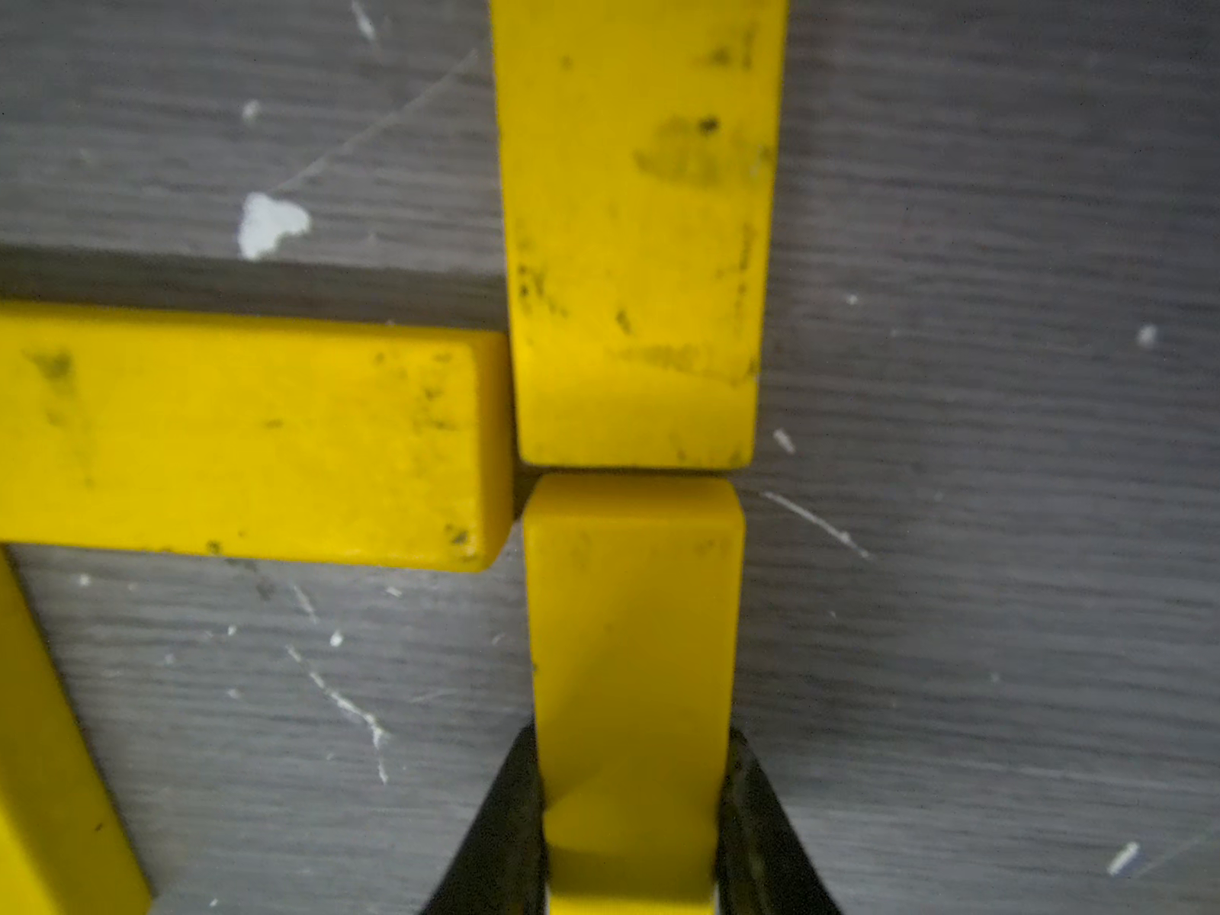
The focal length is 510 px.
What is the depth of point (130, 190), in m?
0.07
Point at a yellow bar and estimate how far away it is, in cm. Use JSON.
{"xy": [139, 430], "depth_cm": 6.2}
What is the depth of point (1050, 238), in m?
0.07
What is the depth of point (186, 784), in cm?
10.1
